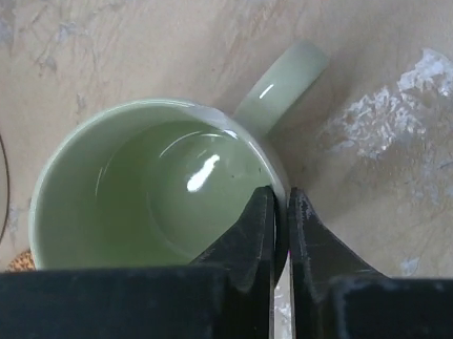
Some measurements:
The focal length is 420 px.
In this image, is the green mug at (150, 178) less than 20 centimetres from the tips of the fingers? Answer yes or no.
Yes
